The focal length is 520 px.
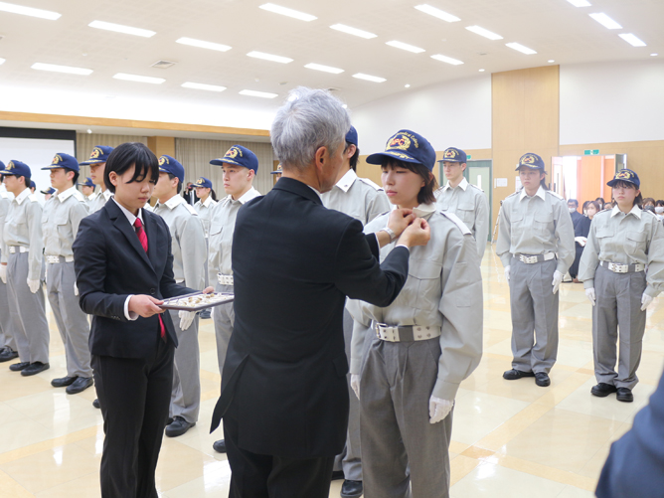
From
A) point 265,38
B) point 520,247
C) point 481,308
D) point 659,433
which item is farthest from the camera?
point 265,38

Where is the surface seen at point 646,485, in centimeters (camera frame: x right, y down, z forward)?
(34, 26, 57)

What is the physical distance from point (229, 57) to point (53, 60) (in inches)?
165

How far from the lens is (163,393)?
227cm

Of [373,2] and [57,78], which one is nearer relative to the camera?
[373,2]

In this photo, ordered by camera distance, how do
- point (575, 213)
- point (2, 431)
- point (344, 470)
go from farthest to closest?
point (575, 213) → point (2, 431) → point (344, 470)

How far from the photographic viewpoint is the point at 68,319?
15.3 ft

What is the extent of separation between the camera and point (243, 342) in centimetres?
156

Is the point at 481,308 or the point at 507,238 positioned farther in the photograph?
the point at 507,238

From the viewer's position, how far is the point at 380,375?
2082mm

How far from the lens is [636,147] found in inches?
581

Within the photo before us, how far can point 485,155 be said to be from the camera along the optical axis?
56.9 feet

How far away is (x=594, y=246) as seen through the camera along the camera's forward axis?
443cm

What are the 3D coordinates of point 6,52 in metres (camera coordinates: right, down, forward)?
(-7.36, -4.45, 11.80)

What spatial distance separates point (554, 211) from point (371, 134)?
53.2ft

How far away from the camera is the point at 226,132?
1959cm

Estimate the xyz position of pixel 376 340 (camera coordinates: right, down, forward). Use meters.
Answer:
(0.18, 0.37, 2.12)

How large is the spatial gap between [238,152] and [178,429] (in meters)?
1.96

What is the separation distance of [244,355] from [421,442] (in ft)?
2.86

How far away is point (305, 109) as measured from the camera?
1498 millimetres

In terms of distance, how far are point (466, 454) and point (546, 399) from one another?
1.29 metres

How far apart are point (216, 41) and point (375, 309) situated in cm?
1166

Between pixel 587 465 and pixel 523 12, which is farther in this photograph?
pixel 523 12
